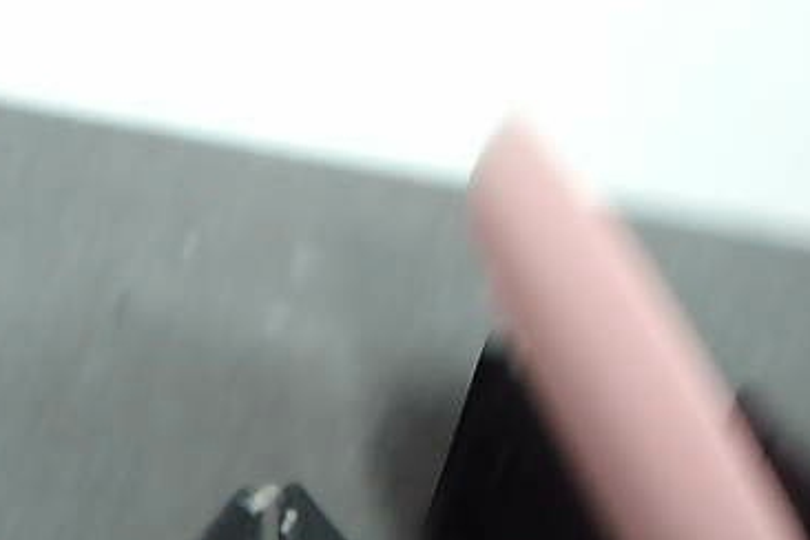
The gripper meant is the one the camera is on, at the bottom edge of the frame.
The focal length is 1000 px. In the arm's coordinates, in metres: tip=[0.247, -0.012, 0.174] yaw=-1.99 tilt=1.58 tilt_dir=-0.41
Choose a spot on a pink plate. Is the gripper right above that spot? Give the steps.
Pink plate: at (665, 496)
Where the gripper would land: below the image
Gap right in the image ~ 0.085 m
Gap up in the image ~ 0.073 m
Image right, in the arm's axes = (cos(yaw), sin(yaw)) = (cos(-1.99), sin(-1.99)) = (-0.407, -0.913)
Image up, in the arm's axes = (-sin(yaw), cos(yaw)) = (0.913, -0.407)
Move = gap right * image right + gap up * image up = 0.085 * (-0.407, -0.913) + 0.073 * (0.913, -0.407) = (0.032, -0.107) m
Goal = tip + move = (0.247, -0.012) + (0.032, -0.107) = (0.279, -0.119) m
Length of the move = sqrt(0.032**2 + (-0.107)**2) = 0.112 m
Lined up (within 0.02 m)? 0.112 >= 0.02, so no
